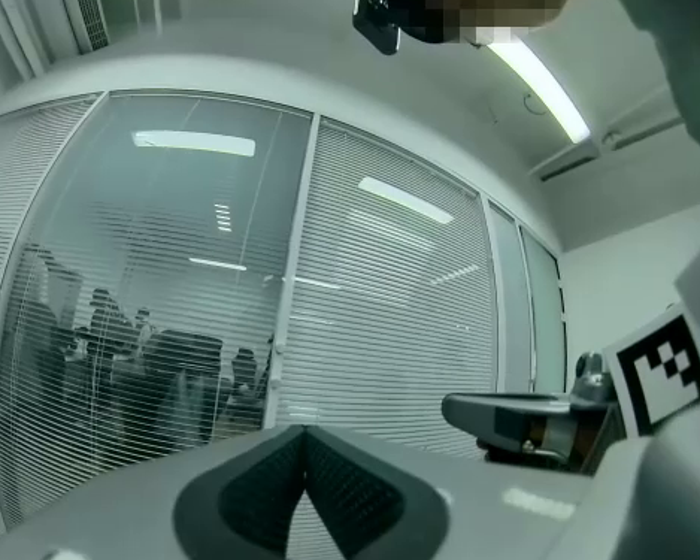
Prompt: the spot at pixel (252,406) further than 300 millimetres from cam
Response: yes

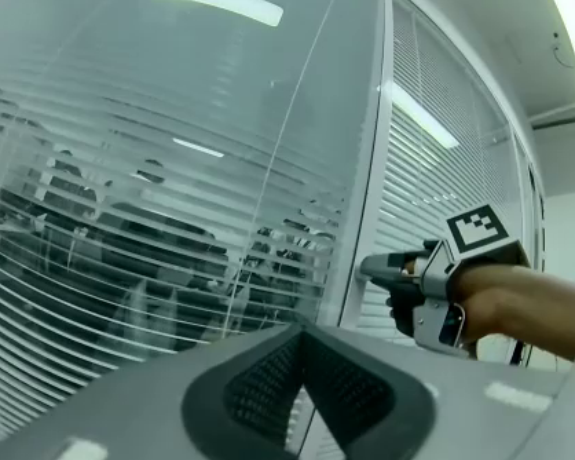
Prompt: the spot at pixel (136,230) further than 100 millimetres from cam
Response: yes

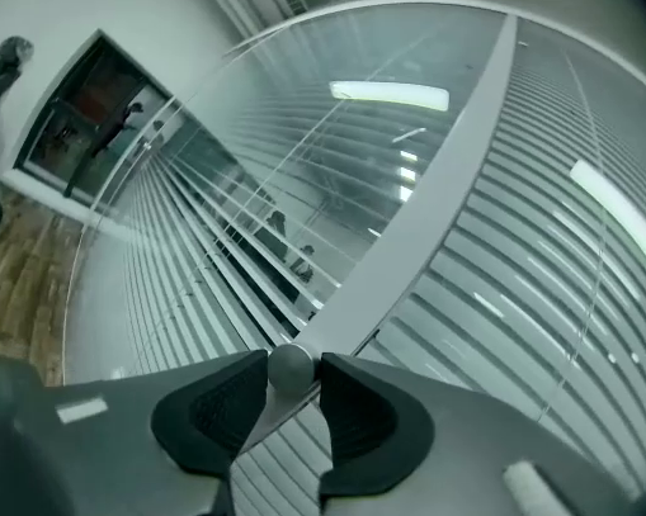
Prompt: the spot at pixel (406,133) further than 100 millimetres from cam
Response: yes

